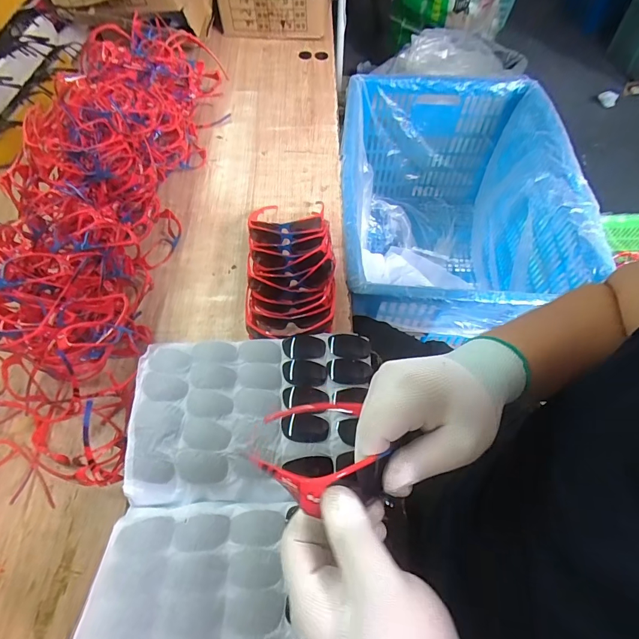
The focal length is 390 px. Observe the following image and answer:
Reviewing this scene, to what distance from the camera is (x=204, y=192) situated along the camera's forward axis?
2.543ft

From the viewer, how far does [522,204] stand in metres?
0.833

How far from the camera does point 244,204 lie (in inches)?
30.14

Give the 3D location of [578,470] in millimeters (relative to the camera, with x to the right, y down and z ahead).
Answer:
(187, 109, 278)

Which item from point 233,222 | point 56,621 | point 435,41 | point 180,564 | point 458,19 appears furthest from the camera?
point 458,19

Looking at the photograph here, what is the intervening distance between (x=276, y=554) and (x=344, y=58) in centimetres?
244.2

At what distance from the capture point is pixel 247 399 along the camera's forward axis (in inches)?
18.31

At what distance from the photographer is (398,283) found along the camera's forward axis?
1.070 meters

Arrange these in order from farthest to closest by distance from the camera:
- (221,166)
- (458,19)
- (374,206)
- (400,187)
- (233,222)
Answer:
1. (458,19)
2. (400,187)
3. (374,206)
4. (221,166)
5. (233,222)

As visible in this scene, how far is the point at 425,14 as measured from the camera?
6.929 feet

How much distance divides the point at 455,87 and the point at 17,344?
1.113m

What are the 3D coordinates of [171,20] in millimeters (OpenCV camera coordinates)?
(-357, -719, 927)

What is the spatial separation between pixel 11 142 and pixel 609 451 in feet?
3.306

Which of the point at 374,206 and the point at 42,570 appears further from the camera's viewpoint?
the point at 374,206

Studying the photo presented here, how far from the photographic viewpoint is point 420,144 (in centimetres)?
114.0

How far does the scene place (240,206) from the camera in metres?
0.764

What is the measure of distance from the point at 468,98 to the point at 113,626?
1.250m

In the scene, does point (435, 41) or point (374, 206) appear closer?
point (374, 206)

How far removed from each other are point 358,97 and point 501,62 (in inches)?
63.49

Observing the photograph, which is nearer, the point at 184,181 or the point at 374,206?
the point at 184,181

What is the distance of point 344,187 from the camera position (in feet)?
2.618

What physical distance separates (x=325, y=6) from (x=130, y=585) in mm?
1243

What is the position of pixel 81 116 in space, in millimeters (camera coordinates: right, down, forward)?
(-374, -319, 605)
